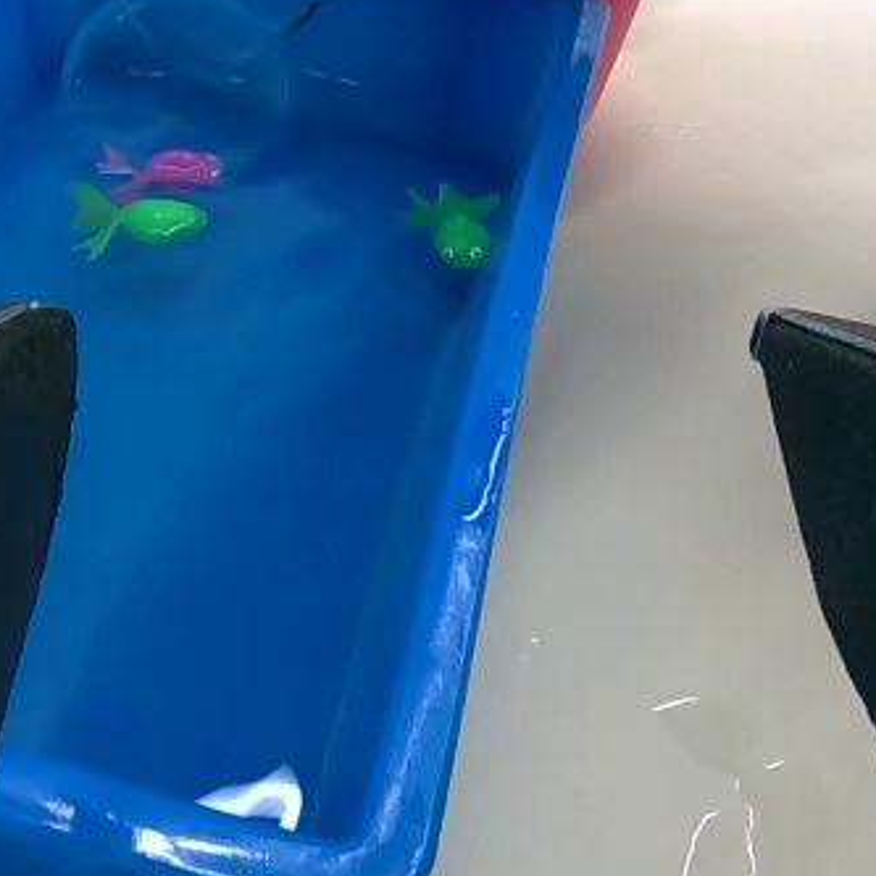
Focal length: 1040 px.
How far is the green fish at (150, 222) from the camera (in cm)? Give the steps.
Real span ≈ 4.0 cm
Endpoints: (74, 222), (206, 222)
Apparent span = 206 - 74 = 132 px
Depth = focal length × real span / apparent span = 1040 × 4.0 / 132 = 31.5 cm
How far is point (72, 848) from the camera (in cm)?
13.1
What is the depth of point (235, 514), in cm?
24.5
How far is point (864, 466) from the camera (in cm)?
8.3
